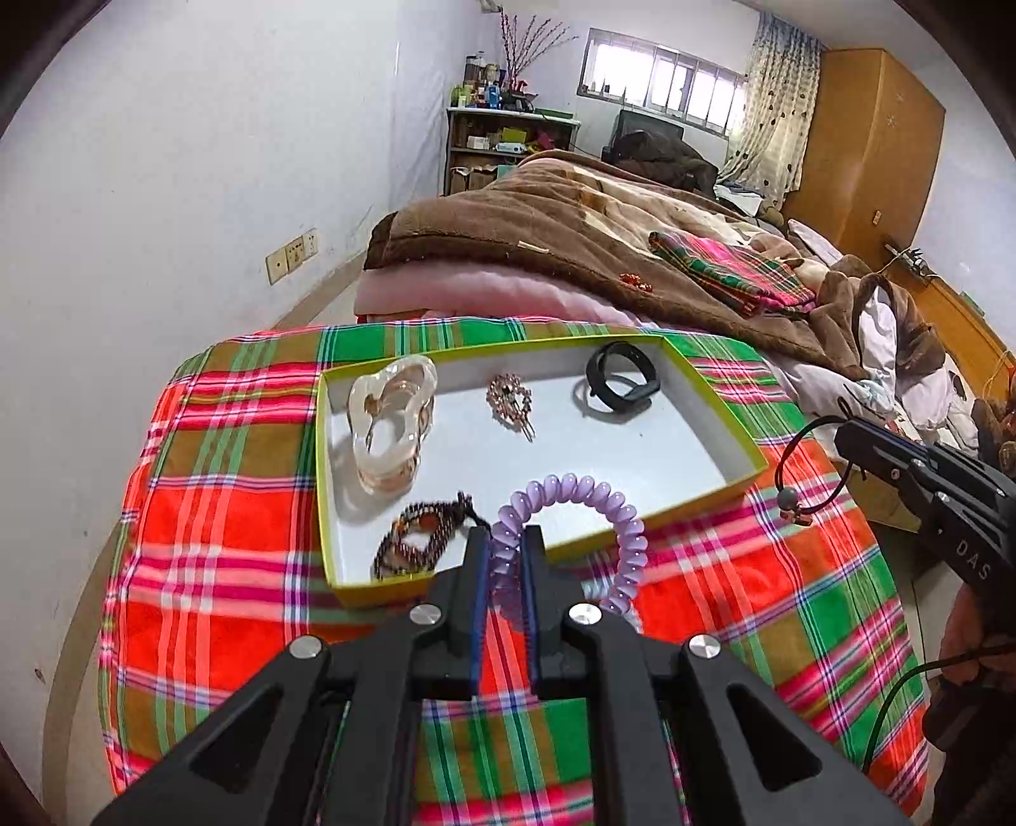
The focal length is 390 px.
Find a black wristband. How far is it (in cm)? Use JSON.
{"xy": [636, 397], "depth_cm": 27.4}
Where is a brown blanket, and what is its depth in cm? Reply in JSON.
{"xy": [573, 219], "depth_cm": 59.1}
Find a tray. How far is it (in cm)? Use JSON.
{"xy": [679, 457], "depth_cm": 26.4}
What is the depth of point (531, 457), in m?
0.249
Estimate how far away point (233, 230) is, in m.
0.721
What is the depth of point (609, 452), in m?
0.259
